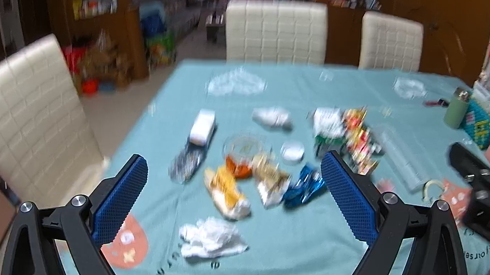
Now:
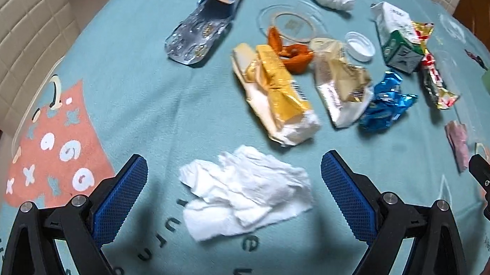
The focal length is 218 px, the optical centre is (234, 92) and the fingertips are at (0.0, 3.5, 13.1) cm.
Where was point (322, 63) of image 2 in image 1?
[257, 171]
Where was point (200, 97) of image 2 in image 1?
[189, 198]
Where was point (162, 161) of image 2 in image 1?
[170, 227]
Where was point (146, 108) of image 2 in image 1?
[160, 204]
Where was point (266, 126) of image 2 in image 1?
[222, 210]
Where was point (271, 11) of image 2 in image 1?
[232, 140]
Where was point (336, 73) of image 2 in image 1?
[265, 176]
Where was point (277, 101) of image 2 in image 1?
[226, 196]
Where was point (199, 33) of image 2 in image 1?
[186, 162]
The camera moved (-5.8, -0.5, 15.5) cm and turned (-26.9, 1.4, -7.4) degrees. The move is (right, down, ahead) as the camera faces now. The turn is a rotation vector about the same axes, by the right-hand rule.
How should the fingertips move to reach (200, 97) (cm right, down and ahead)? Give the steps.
Match in image 1: (189, 198)
Lens distortion: too large to triangulate
Estimated depth ≈ 16.8 cm
Right of the camera = (x − centre x) × depth ÷ focal length = (200 − 234) × 16.8 ÷ 218 = -2.6 cm
Down from the camera = (y − centre y) × depth ÷ focal length = (97 − 92) × 16.8 ÷ 218 = 0.4 cm
From the fingertips = (right, down, depth) − fingertips = (-2.6, 0.4, 16.8) − (0.0, 3.5, 13.1) = (-2.6, -3.1, 3.7) cm
Between the fingers? no
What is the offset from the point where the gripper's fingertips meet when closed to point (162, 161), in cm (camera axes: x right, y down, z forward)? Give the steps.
Match in image 1: (170, 227)
Lens distortion: too large to triangulate
Estimated depth ≈ 13.7 cm
Right of the camera ≈ -4.9 cm
Down from the camera ≈ 4.7 cm
From the fingertips = (right, down, depth) − fingertips = (-4.9, 4.7, 13.7) − (0.0, 3.5, 13.1) = (-4.9, 1.2, 0.6) cm
Between the fingers? maybe
